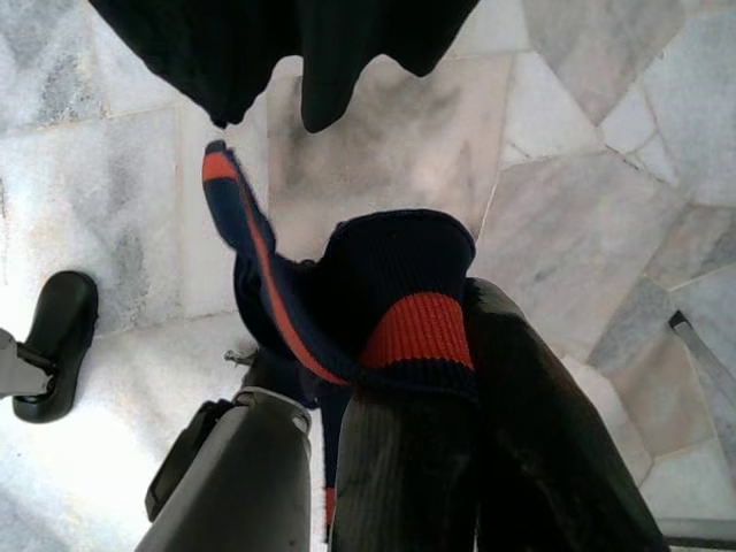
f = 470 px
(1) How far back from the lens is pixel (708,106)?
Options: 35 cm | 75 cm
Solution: 75 cm
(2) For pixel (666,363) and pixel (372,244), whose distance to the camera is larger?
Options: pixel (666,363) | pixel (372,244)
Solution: pixel (666,363)
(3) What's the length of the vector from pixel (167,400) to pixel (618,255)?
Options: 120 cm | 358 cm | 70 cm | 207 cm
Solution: 70 cm
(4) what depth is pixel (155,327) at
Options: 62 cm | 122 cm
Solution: 62 cm
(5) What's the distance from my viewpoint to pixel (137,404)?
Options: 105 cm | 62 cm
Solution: 62 cm
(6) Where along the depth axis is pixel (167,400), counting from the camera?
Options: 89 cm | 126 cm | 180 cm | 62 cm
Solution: 62 cm
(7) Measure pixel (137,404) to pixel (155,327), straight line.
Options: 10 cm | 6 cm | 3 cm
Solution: 10 cm
